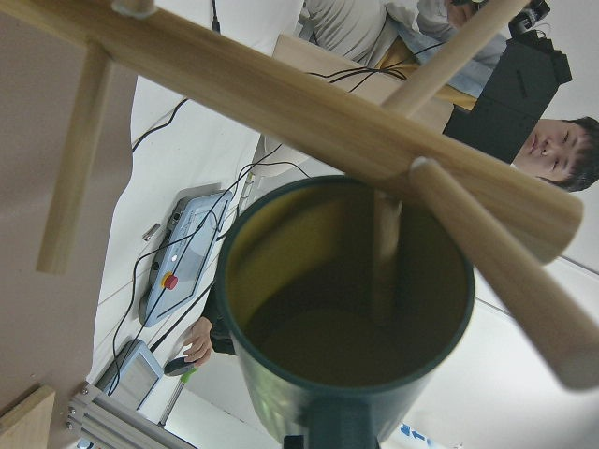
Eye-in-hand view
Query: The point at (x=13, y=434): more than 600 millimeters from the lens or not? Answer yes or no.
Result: No.
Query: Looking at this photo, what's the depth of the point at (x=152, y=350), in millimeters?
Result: Roughly 1069 millimeters.
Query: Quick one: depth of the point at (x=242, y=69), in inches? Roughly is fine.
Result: Roughly 5 inches.
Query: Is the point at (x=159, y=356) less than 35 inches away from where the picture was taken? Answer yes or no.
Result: No.
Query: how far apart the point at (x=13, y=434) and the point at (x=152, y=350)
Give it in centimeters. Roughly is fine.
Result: Roughly 65 centimeters.
